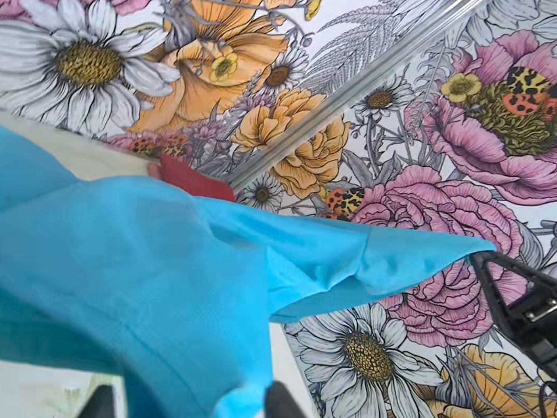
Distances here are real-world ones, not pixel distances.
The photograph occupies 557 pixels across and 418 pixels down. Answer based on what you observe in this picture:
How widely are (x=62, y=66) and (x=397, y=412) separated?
901mm

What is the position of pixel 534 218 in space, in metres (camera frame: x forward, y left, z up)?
(0.770, -0.440, -0.016)

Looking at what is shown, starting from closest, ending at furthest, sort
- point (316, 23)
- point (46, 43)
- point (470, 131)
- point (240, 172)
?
point (46, 43) → point (316, 23) → point (470, 131) → point (240, 172)

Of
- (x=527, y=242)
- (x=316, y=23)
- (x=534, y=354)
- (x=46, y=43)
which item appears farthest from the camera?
(x=527, y=242)

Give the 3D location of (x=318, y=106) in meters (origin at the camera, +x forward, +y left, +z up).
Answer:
(0.936, -0.089, 0.241)

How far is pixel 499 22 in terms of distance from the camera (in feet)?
2.70

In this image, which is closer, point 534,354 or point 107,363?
point 107,363

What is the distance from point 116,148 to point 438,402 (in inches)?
31.87

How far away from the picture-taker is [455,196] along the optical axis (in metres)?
0.83

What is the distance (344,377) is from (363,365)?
0.05 metres

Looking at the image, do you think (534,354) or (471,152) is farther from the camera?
(471,152)

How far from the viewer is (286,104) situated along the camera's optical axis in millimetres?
875

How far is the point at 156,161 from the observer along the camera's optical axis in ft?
2.62

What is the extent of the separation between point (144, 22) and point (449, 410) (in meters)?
0.87

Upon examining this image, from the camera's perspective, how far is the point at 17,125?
0.49 m

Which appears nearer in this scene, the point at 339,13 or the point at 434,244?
the point at 434,244

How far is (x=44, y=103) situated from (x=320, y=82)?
1.965ft

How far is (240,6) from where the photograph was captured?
0.58 m

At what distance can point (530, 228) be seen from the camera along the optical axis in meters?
0.77

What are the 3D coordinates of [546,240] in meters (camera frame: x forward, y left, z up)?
(0.758, -0.451, -0.051)

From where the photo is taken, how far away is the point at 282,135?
3.196 ft

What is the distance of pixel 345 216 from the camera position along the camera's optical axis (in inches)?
36.19

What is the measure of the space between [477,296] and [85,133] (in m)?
0.81
